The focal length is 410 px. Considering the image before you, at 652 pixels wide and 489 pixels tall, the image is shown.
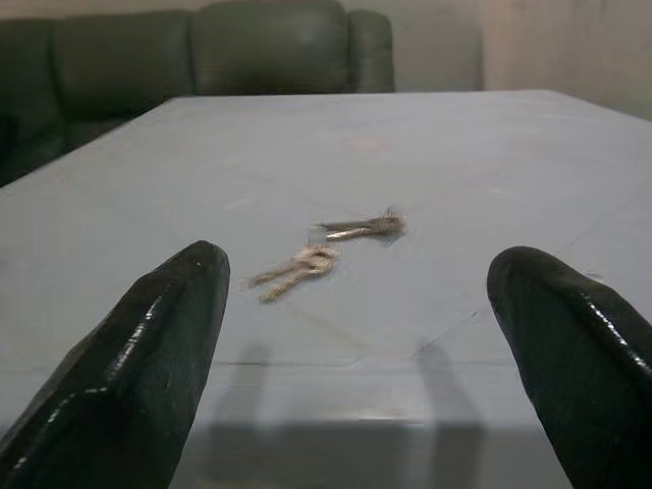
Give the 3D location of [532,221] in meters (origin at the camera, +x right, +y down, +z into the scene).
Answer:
(0.151, -0.014, 0.299)

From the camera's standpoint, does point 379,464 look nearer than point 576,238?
Yes

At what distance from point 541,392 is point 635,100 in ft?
3.34

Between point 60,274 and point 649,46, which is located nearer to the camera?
point 60,274

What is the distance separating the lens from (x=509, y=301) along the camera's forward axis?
9.2 cm

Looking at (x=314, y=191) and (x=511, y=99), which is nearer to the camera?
(x=314, y=191)

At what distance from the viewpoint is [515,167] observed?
0.41 meters

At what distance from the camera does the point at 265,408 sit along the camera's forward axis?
0.17 metres

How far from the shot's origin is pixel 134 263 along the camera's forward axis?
0.26 m

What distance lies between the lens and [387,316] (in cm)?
21.2

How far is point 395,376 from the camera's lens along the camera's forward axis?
0.18m

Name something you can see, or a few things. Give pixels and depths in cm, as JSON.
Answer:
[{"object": "keys", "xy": [305, 263], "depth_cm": 25.9}]

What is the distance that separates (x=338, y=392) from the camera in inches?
6.73

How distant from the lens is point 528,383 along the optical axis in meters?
0.09

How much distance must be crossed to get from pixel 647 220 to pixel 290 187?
0.28 metres

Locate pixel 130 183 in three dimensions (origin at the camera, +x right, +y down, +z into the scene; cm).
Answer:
(-18.7, -5.6, 40.6)

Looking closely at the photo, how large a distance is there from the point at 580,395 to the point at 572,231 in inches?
10.05

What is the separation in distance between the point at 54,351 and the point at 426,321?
176mm
